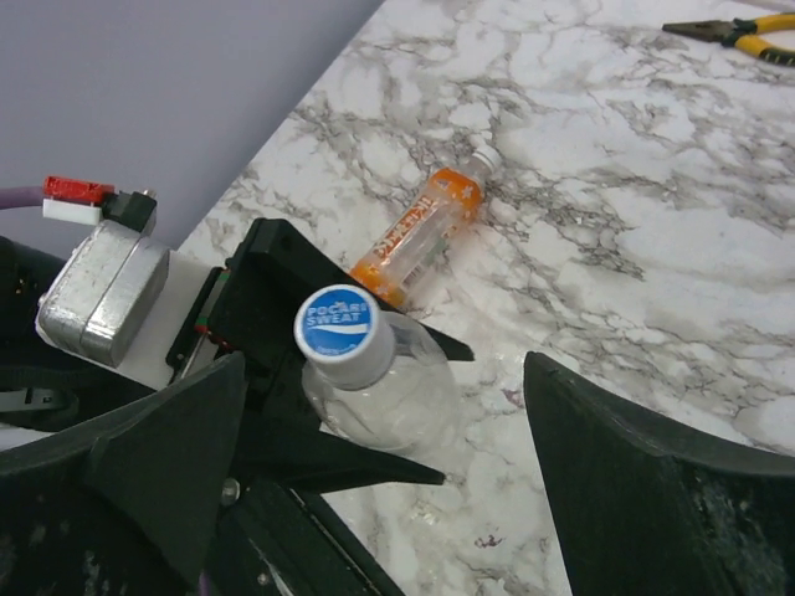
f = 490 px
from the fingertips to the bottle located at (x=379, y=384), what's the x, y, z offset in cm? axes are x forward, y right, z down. (3.6, -0.3, 1.2)
